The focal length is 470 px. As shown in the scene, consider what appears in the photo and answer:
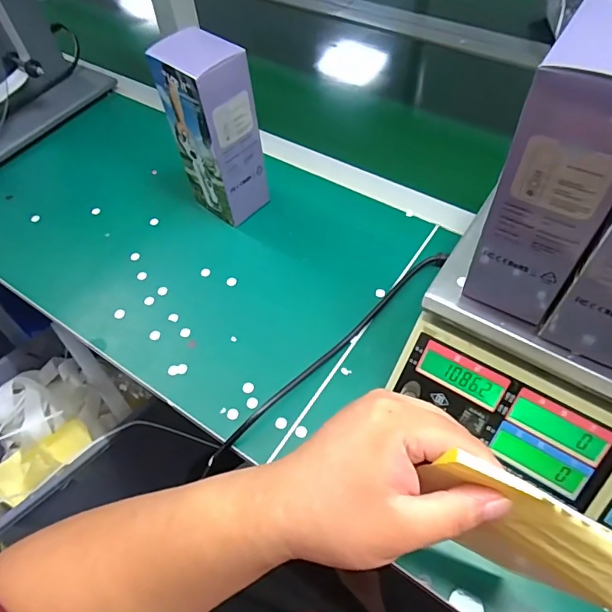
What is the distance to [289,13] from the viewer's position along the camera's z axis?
4.361ft

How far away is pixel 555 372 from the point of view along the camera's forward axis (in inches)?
14.47

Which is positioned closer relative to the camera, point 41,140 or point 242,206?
point 242,206

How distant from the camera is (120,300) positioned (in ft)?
1.729

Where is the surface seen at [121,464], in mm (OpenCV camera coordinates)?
(-284, 243, 715)

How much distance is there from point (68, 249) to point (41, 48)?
34.8cm

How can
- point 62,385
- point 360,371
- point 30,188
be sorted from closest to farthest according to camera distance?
point 360,371 → point 30,188 → point 62,385

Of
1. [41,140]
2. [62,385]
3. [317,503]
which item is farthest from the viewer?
[62,385]

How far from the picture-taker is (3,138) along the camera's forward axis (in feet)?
2.238

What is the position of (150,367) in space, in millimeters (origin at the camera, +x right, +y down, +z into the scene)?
(-157, 63, 471)

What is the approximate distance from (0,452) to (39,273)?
415 millimetres

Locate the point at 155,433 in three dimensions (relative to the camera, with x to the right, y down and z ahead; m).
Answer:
(-0.236, 0.199, 0.728)

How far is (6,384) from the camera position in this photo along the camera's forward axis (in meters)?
0.784

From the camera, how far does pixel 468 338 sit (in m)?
0.392

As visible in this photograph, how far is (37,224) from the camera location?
2.018ft

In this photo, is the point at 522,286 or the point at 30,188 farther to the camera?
the point at 30,188

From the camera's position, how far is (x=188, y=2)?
0.598 meters

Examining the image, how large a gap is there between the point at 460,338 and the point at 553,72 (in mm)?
218

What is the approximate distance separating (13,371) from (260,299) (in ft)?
1.753

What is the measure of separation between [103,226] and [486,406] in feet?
1.646

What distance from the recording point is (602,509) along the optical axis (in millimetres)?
360

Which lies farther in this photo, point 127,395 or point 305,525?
point 127,395

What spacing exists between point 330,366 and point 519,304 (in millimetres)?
184
